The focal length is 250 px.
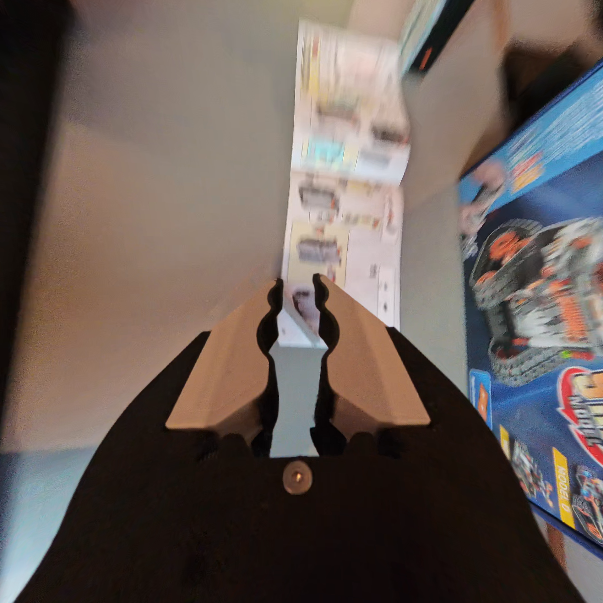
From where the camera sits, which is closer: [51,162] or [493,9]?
[51,162]

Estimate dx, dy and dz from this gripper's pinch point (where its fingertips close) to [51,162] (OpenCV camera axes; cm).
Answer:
(-22.3, -11.2, 7.4)

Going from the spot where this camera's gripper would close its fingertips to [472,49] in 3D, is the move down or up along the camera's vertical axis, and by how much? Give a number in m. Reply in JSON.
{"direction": "up", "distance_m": 0.320}

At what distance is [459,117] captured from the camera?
31.5 centimetres

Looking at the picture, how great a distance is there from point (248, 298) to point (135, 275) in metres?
0.10

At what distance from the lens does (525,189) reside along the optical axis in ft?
0.71

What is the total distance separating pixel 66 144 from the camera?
23.2 centimetres

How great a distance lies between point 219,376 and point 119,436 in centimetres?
2.6

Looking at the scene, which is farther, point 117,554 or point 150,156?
point 150,156

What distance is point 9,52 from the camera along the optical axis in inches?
8.46

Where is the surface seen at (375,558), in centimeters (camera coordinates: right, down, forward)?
(1.2, 4.1, 4.1)

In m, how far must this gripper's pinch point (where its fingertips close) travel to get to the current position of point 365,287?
0.13

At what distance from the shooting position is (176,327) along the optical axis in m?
0.23

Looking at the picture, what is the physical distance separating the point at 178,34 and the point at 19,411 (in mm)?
385

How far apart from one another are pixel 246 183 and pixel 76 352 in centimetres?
21.4

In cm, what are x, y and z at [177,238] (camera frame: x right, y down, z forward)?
(-11.6, -5.9, 23.8)

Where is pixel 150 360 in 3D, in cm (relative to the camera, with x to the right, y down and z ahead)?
(-13.1, 5.2, 22.1)

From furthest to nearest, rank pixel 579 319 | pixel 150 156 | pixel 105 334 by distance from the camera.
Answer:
pixel 150 156
pixel 105 334
pixel 579 319

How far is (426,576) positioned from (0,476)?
0.31m

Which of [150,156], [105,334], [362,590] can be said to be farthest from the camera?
[150,156]

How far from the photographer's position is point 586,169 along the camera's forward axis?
0.17 metres

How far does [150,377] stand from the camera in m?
0.22

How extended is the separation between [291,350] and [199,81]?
293mm

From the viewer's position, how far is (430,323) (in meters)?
0.27

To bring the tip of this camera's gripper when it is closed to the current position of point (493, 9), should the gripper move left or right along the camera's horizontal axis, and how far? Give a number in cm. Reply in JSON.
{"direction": "right", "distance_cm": 26.8}

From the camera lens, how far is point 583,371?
0.551 feet

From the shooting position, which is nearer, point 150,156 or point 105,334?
point 105,334
